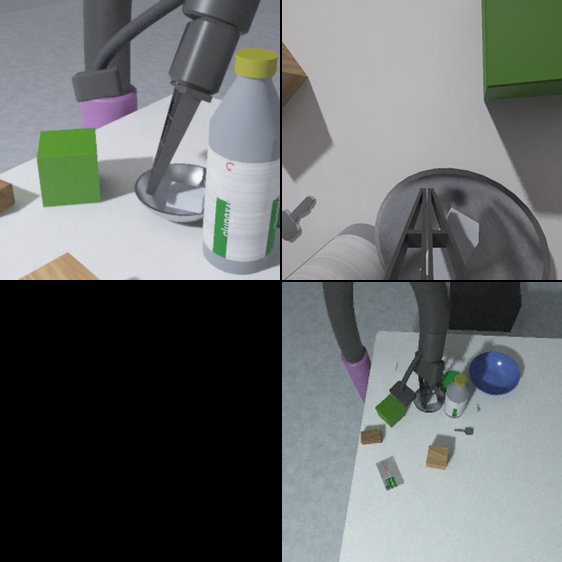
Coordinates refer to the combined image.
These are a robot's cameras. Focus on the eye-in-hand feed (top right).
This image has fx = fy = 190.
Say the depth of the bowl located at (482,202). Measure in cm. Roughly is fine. 12
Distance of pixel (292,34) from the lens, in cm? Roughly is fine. 15
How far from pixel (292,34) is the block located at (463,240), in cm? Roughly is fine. 19
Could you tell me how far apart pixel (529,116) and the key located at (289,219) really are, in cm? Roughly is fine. 21
